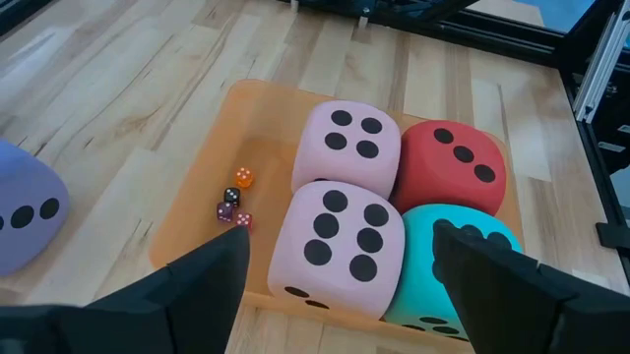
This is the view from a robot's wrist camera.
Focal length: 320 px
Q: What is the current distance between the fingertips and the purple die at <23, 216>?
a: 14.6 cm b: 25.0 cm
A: b: 25.0 cm
